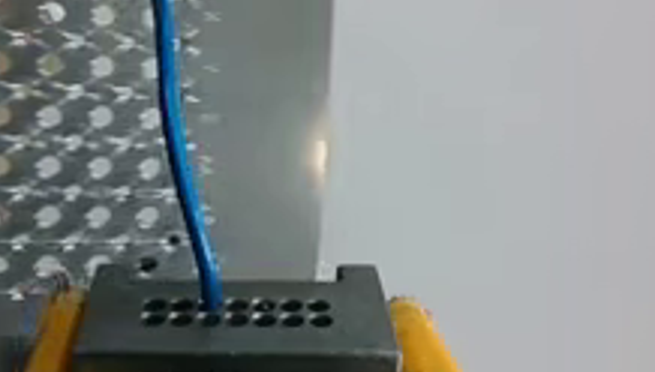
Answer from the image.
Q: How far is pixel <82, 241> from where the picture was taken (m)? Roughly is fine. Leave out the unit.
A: 0.35
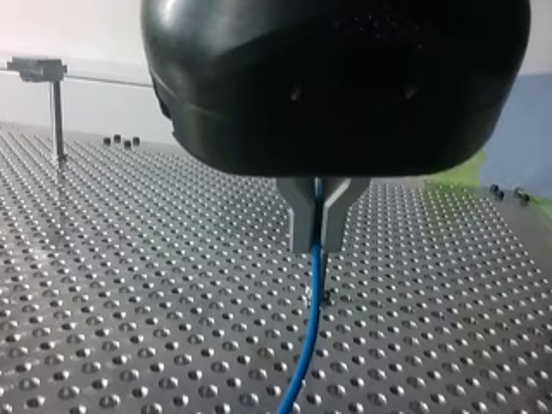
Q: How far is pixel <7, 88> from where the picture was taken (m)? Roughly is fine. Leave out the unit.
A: 1.29
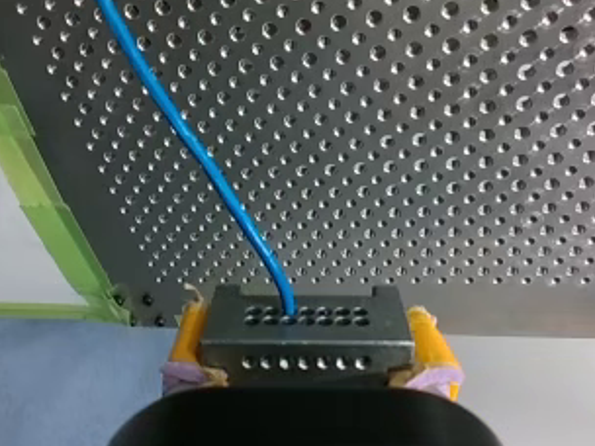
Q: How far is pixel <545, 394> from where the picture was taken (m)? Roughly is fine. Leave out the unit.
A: 0.85
